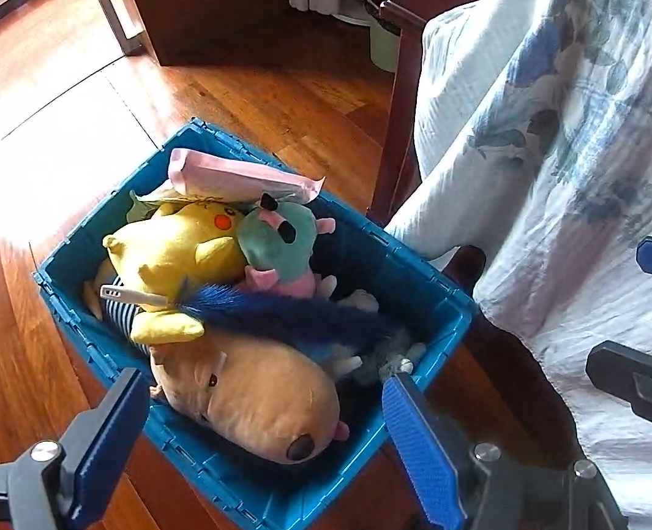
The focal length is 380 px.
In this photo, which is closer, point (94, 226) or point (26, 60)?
point (94, 226)

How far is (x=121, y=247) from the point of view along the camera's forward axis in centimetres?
46.7

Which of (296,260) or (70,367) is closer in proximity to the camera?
(296,260)

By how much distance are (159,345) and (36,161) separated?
1025 mm

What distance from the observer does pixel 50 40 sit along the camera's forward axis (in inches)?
52.49

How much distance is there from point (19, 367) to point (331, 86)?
1.200m

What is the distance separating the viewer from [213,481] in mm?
382

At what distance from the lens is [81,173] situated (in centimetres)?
93.9

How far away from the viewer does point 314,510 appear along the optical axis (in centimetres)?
38.1

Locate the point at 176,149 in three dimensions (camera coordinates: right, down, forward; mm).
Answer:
(-177, -142, 418)

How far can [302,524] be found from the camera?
1.223 feet

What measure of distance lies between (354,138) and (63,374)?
96.1cm

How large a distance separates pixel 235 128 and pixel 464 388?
0.885m

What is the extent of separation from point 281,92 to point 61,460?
45.89 inches

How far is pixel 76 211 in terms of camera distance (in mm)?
881

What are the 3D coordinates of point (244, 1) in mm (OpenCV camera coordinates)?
(-258, -989, 1139)

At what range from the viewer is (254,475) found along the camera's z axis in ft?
1.552

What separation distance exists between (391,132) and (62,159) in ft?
3.374

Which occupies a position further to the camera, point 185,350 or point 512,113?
point 185,350

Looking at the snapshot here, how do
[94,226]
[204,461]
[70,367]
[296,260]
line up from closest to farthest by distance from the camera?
[204,461], [296,260], [94,226], [70,367]

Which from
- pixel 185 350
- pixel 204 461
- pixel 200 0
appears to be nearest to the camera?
pixel 204 461

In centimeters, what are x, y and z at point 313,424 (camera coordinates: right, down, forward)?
(-1.1, 19.0, 42.3)

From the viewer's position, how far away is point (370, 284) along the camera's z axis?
592 mm
